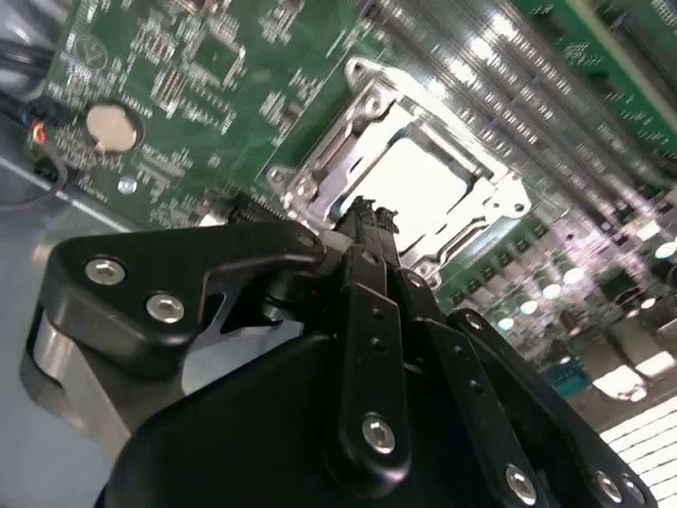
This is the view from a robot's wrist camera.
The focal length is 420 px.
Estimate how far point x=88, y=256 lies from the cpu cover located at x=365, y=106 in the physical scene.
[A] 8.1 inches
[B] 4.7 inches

[B] 4.7 inches

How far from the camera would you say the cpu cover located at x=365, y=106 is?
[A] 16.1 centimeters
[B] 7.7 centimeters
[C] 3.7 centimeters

[A] 16.1 centimeters

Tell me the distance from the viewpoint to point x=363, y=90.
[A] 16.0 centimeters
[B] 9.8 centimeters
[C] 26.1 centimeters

[A] 16.0 centimeters

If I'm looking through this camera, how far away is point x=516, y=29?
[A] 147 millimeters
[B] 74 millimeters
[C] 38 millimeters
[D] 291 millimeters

[A] 147 millimeters

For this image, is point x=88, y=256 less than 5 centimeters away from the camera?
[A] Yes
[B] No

[B] No

